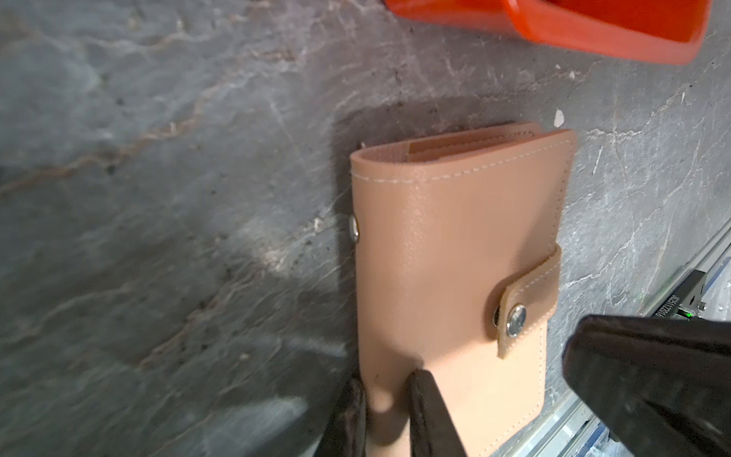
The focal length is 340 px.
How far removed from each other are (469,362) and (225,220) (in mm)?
77

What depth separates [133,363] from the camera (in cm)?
6.8

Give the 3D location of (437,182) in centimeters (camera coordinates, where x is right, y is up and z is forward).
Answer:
(1.6, 1.0, 7.2)

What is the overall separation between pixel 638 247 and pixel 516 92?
18.1 centimetres

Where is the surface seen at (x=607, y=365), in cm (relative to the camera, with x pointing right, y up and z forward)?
(5.7, -3.0, 7.8)

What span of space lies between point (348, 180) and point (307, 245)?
1.8 cm

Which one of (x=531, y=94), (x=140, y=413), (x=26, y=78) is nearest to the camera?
(x=26, y=78)

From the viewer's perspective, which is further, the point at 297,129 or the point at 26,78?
the point at 297,129

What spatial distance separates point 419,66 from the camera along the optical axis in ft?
0.282

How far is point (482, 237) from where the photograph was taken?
3.39 inches

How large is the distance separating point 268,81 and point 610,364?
0.316ft

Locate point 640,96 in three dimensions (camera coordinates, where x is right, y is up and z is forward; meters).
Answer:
(0.147, 0.066, 0.166)

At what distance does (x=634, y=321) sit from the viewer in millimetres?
79

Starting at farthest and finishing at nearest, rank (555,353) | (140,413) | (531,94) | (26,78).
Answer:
(555,353) > (531,94) > (140,413) > (26,78)

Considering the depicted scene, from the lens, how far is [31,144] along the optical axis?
5.3 cm

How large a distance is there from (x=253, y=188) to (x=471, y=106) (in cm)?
6.8

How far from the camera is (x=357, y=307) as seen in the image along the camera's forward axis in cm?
9.5

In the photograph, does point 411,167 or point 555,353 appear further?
point 555,353

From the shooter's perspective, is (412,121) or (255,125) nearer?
(255,125)

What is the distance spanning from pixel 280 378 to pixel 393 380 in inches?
1.10

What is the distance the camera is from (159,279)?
2.63 inches

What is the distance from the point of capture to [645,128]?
0.179 meters

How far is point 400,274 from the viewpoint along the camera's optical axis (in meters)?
0.077
